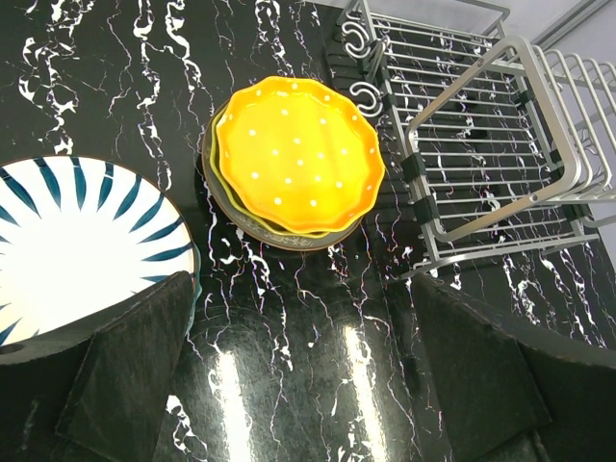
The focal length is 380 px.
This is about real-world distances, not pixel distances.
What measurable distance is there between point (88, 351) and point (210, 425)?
0.329 meters

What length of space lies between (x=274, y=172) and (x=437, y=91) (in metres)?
0.388

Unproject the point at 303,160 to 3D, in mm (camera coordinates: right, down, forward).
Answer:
(-7, -85, 430)

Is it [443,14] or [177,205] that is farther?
[443,14]

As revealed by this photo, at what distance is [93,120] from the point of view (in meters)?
0.403

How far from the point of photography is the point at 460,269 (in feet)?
1.779

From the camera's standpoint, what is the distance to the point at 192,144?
43.9cm

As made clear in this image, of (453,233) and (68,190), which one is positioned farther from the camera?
(453,233)

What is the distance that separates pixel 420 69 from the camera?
2.095 ft

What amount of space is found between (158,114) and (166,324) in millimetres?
378

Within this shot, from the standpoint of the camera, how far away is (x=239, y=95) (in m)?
0.413

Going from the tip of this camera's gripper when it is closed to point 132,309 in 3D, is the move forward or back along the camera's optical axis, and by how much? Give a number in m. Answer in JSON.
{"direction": "back", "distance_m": 0.048}

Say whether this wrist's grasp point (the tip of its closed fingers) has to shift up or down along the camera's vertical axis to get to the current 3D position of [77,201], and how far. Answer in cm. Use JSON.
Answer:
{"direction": "up", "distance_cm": 4.9}

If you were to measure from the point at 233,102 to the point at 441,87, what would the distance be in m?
0.409

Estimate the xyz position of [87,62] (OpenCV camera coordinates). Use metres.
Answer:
(-0.251, -0.195, 0.419)

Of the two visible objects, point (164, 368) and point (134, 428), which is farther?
point (164, 368)

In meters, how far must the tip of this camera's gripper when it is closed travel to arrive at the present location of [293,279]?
0.291

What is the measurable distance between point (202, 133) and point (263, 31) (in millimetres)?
198

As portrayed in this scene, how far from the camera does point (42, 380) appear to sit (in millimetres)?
65

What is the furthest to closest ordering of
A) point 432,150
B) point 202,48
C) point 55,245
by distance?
point 432,150
point 202,48
point 55,245

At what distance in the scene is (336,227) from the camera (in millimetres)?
413

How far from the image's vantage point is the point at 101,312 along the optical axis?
0.328 feet

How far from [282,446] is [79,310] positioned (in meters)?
0.235

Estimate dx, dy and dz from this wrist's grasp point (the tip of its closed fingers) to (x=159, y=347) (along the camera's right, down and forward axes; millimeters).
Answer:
(-44, 16, -34)

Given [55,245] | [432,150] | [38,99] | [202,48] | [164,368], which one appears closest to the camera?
[164,368]

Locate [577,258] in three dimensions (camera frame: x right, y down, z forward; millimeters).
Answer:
(475, 42, 657)

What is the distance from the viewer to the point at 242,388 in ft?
1.252
